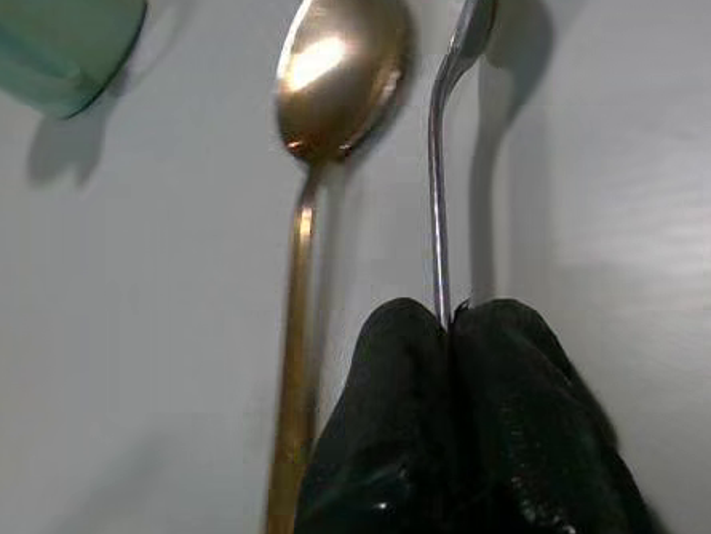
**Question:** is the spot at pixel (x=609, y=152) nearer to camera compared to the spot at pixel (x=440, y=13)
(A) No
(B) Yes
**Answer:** (B) Yes

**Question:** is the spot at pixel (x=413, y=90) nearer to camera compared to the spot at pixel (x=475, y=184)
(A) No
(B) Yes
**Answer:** (A) No

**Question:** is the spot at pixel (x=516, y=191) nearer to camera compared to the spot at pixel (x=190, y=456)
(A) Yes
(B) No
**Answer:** (A) Yes

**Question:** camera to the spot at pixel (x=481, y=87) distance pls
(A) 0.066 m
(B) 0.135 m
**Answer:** (B) 0.135 m

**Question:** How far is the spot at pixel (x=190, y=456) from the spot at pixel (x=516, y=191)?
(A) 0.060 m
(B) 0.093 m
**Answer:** (B) 0.093 m

